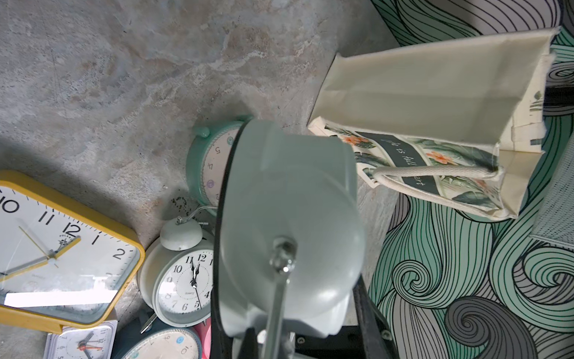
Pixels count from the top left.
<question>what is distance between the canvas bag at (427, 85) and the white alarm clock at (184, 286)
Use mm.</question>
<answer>I get 393 mm.</answer>
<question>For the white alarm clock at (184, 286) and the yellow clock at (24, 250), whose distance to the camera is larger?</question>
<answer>The more distant is the white alarm clock.</answer>
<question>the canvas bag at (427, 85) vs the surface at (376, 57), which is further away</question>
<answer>It would be the surface at (376, 57).</answer>
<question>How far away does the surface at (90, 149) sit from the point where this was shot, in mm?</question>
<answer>About 239 mm.</answer>
